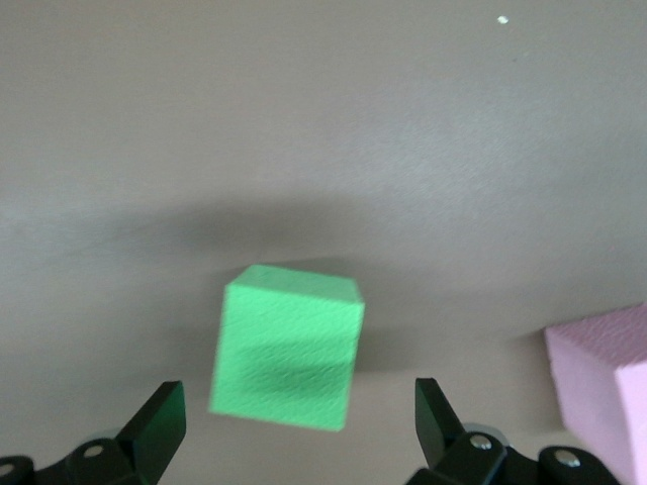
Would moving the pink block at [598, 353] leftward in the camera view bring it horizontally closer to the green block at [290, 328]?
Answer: yes
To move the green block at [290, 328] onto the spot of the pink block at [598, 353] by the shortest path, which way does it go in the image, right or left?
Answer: right
